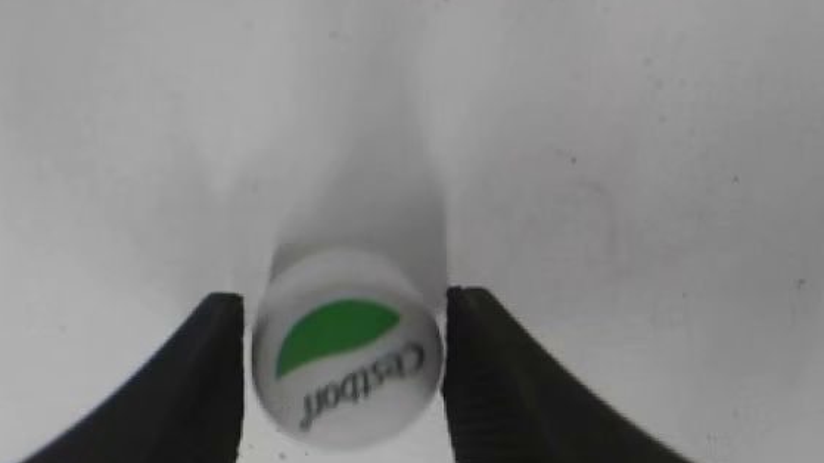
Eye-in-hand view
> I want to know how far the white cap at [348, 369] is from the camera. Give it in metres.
I'd estimate 0.111 metres.
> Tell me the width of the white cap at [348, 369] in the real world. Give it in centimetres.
My estimate is 2.9 centimetres.
